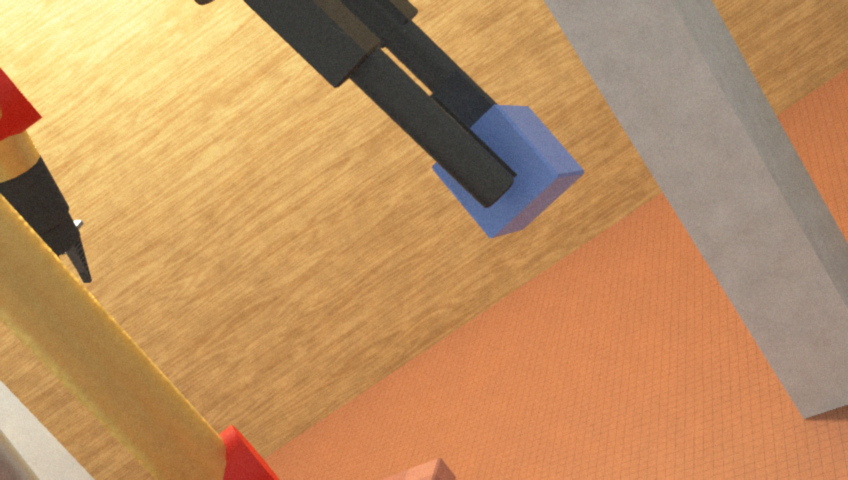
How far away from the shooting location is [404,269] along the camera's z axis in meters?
3.428

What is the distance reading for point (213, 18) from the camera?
10.207ft

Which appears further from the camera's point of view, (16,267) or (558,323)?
(558,323)

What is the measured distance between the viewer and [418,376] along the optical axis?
3400 mm

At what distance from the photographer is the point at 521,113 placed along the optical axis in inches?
16.24

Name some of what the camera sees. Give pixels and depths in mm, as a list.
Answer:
- block [529,163]: 393 mm

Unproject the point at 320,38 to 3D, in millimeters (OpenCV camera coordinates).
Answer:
(-36, -69, 361)

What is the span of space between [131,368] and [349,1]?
1.790ft

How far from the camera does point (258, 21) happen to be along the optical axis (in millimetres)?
3128

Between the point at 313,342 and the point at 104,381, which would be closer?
the point at 104,381

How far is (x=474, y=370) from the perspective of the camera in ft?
10.518

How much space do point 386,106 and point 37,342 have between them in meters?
0.570

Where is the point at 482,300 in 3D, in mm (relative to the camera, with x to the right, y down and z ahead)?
(194, 201, 3493)

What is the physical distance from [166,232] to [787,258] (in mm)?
1990

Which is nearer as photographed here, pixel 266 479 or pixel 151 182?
pixel 266 479

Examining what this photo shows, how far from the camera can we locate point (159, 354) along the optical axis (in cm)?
342.8

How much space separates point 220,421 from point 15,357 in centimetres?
68.7

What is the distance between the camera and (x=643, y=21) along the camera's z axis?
182.0 centimetres
